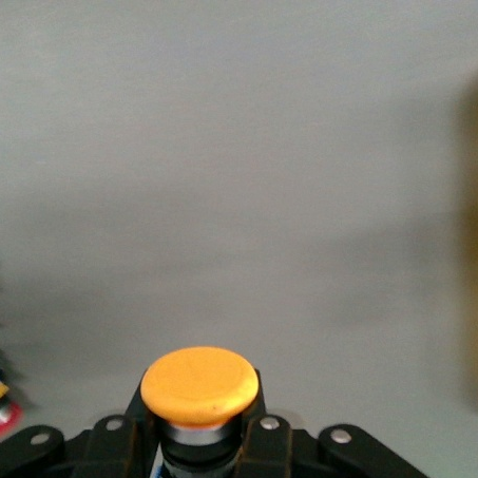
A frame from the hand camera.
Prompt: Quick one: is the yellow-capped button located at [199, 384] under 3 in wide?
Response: yes

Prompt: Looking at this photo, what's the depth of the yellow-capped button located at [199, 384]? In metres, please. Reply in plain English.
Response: Relative to the camera, the yellow-capped button located at [199, 384] sits at a depth of 0.129 m.

